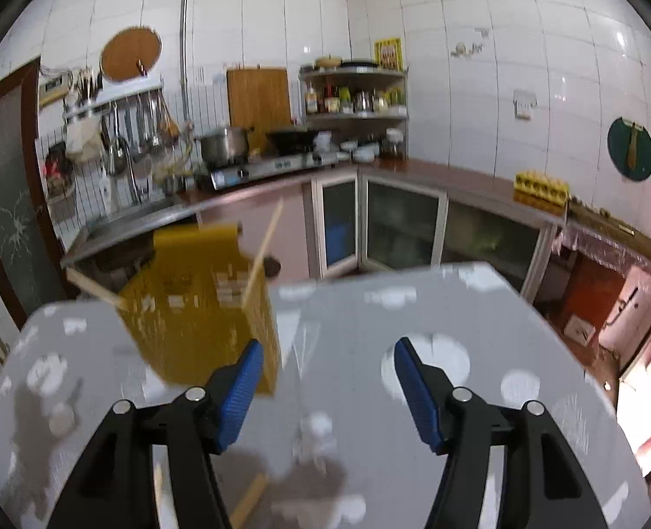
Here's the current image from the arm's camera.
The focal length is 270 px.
In terms of distance to the camera, which is greater: the spot at (444, 181) or the spot at (133, 312)?
the spot at (444, 181)
Distance between the spot at (302, 226) and the spot at (444, 181) please
I need it in centimetres. A rough figure will do. Don't use digits.
seventy-six centimetres
distance from camera to the spot at (286, 215) in centimetres? A rough figure will do. Don't use digits.
one hundred thirty-two centimetres
Tell me the distance from the camera to the spot at (322, 187). I need it in centimetres. A rough figure will do. Don't use digits.
one hundred thirty-four centimetres
In this photo, does the spot at (423, 266) lie less than 100 centimetres from the point the shot was taken from?
no
